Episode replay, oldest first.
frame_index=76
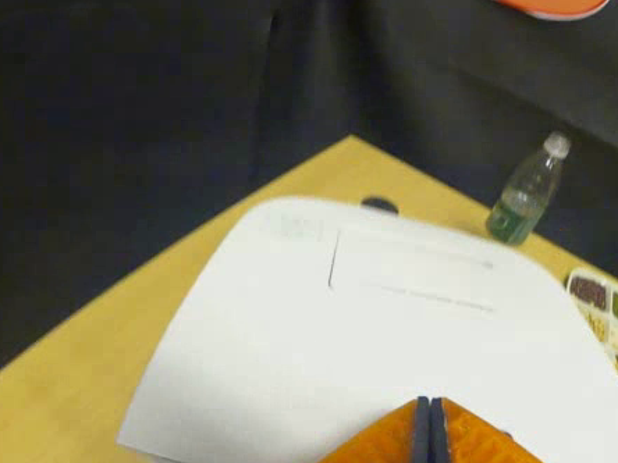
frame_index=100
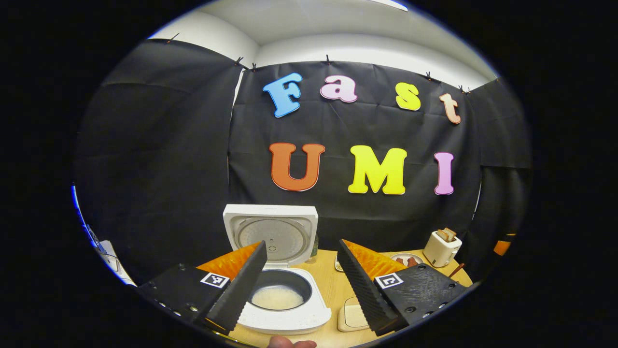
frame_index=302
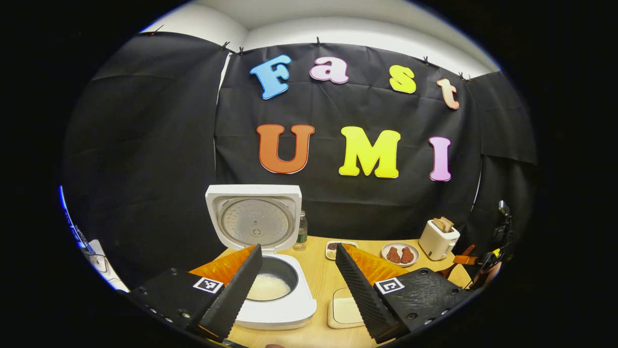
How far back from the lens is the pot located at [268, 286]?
about 0.342 m
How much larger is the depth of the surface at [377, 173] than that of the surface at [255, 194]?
about 0.467 m
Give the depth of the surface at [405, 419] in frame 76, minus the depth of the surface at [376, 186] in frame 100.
-0.641 m
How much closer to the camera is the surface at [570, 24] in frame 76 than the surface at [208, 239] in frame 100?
0.170 m
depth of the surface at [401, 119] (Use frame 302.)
about 0.720 m
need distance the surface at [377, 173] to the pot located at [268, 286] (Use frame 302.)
about 0.756 m
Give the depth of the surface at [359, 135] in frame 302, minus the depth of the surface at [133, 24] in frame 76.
0.215 m
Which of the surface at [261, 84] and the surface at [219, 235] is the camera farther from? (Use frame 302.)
the surface at [261, 84]
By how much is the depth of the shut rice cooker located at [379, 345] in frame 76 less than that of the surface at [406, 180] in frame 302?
0.564 m
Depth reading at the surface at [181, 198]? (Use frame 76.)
about 0.883 m
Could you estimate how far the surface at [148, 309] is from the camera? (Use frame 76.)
about 0.410 m
